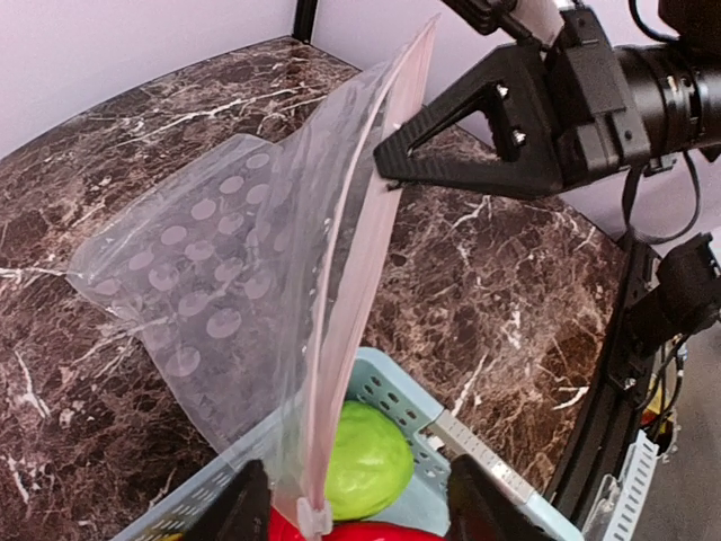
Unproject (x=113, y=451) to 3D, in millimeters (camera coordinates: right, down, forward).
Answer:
(-174, 131, 225)

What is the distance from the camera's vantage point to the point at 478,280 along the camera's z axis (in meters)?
0.384

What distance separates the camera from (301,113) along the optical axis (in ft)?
1.611

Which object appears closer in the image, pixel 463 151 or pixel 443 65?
pixel 463 151

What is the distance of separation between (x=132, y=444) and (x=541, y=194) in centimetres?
29.9

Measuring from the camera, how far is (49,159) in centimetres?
36.4

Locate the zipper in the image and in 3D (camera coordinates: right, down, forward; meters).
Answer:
(344,351), at (-0.003, 0.032, 0.155)

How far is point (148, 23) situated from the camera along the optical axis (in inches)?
17.19

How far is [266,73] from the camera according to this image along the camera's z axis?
543 mm

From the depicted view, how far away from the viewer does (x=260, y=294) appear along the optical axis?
32.1cm

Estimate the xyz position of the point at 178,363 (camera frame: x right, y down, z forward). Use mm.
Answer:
(-135, 71, 276)

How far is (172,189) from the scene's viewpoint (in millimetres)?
372

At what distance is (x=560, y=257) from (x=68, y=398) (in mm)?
535

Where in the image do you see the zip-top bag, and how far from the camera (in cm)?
(215, 283), 32.0 cm

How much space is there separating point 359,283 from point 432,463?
0.152 m

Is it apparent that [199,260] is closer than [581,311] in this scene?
Yes

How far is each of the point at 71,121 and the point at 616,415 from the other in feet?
2.497

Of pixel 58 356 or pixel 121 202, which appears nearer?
pixel 58 356

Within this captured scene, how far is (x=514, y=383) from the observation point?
0.323m
